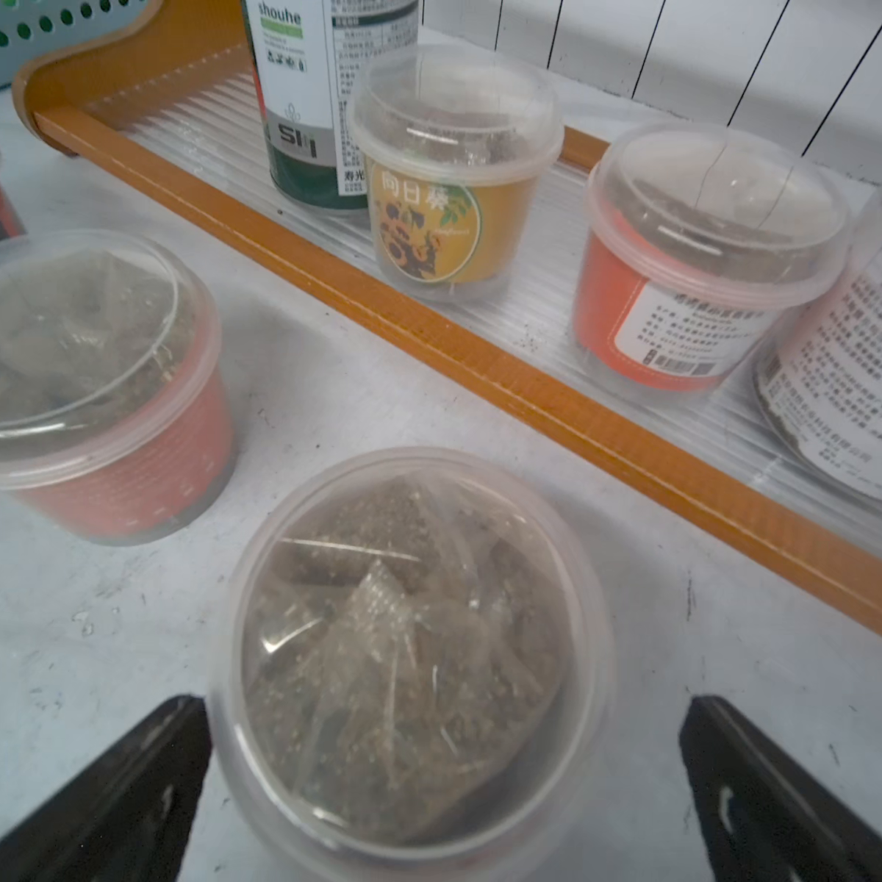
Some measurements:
Shift the hand to face the red-based cup at [51, 393]: how much over and up or down?
99 millimetres left and 43 millimetres up, roughly.
How far into the scene is the red-based cup at [51, 393], counting from the camera?
It's about 122 millimetres away.
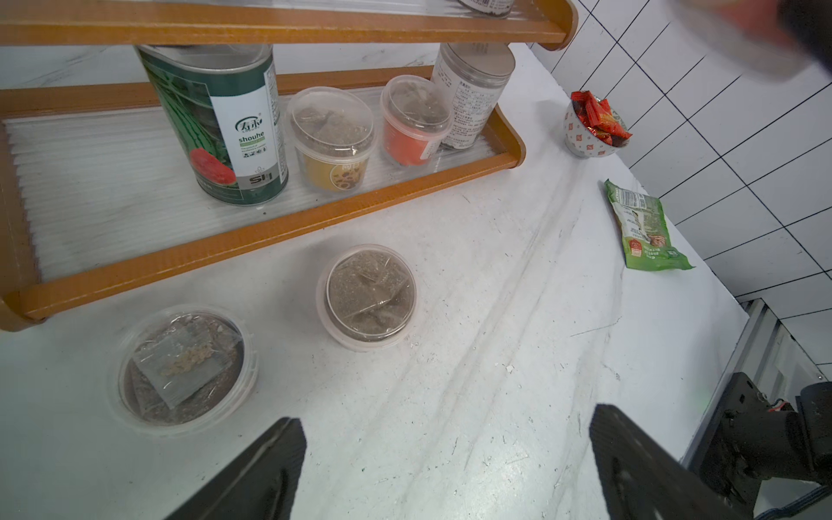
Shift the hand to face the watermelon can at [215, 85]: how much over and up or down?
125 millimetres left and 97 millimetres up, roughly.
How far into the scene is the watermelon can at [215, 85], counting from the camera?
It's about 172 millimetres away.
